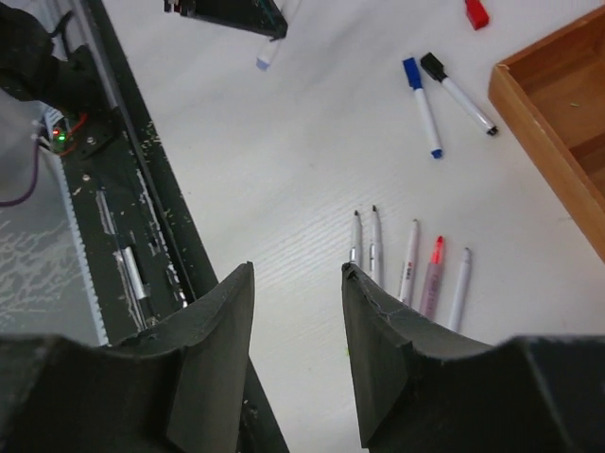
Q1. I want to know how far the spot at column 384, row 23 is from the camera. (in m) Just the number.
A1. 0.393

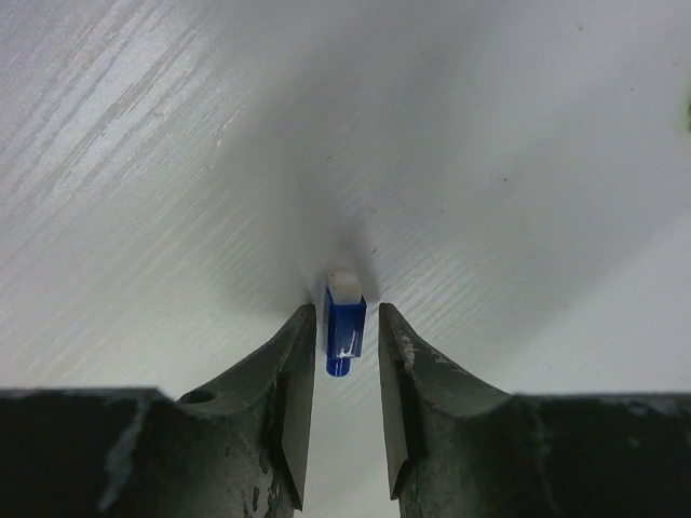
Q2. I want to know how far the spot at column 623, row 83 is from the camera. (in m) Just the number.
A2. 0.134

